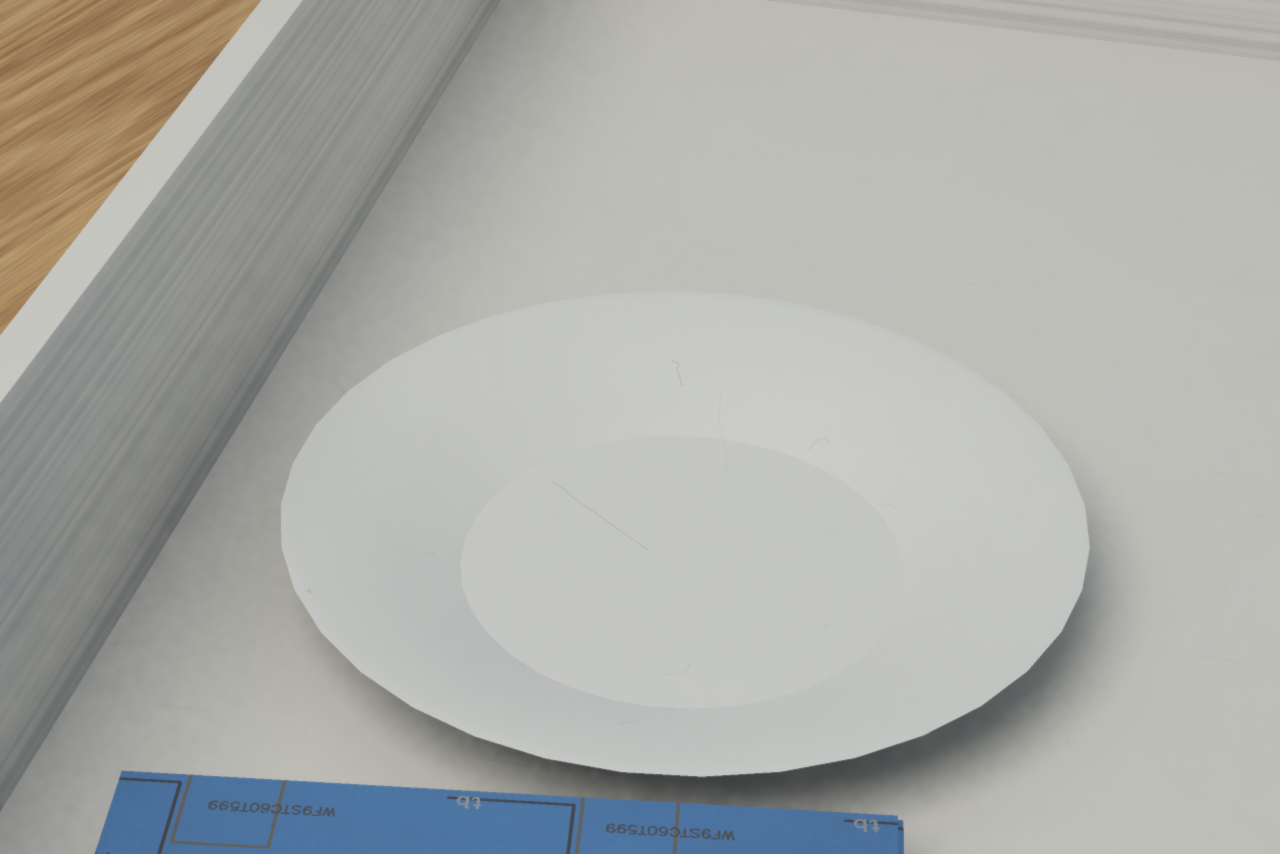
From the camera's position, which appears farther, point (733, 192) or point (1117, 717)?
point (733, 192)

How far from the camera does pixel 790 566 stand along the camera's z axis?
528 millimetres

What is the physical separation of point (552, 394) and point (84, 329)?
116mm

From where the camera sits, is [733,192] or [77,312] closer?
[77,312]

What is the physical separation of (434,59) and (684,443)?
0.531 feet

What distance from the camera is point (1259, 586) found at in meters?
0.532

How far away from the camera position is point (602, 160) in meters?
0.664

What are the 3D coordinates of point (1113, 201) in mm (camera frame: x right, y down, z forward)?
(112, -53, 653)

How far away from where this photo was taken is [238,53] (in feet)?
1.807

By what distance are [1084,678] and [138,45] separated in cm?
33.1

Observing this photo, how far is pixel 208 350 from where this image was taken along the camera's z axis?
0.545m

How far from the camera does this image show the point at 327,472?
0.529 meters

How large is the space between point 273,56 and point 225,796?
171 mm

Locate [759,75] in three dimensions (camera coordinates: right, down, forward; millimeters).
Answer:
(30, -90, 702)

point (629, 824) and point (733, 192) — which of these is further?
point (733, 192)

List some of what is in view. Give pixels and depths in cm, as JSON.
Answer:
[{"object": "plate", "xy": [684, 533], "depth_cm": 53.6}]

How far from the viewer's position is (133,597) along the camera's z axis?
0.523 metres

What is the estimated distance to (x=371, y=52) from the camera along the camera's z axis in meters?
0.625
